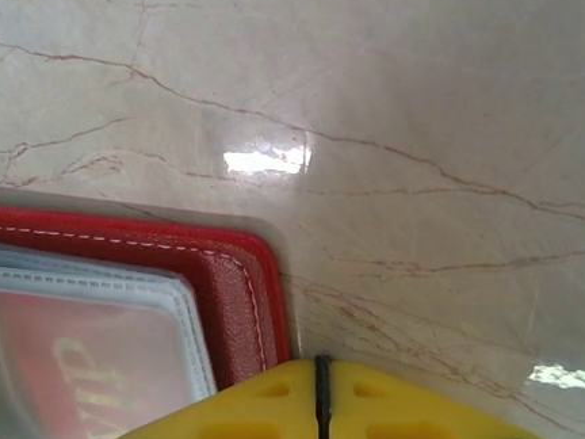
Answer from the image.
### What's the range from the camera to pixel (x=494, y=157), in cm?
6.2 cm, roughly.

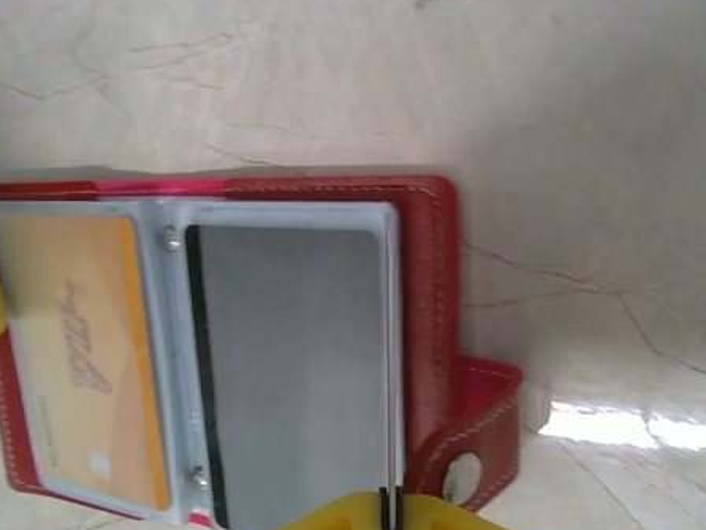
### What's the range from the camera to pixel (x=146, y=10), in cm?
16.2 cm, roughly.

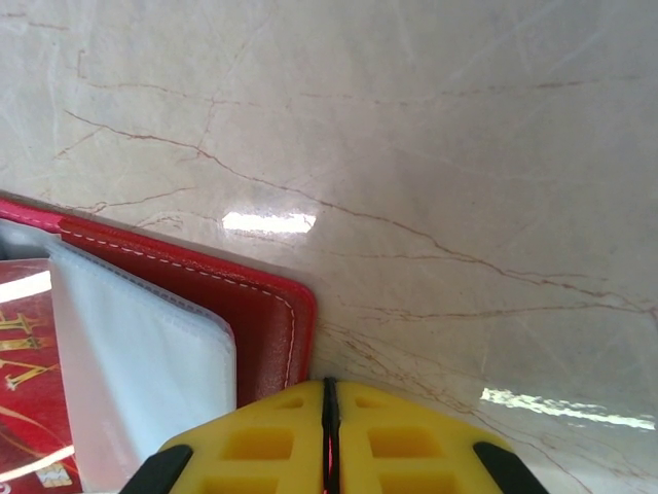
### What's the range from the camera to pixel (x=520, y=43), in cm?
5.0 cm, roughly.

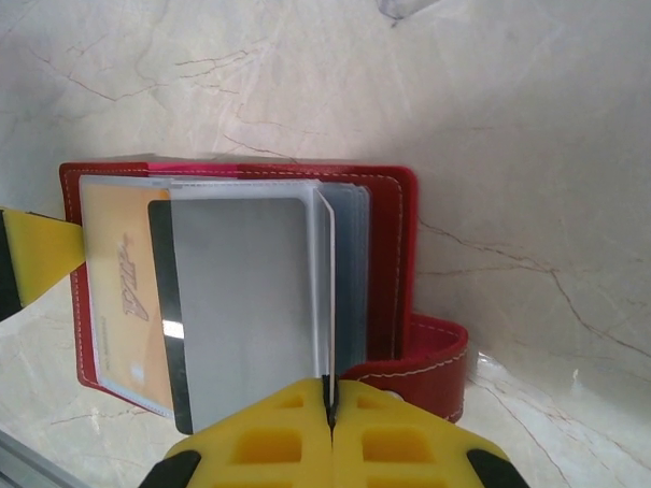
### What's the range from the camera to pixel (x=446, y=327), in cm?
11.5 cm, roughly.

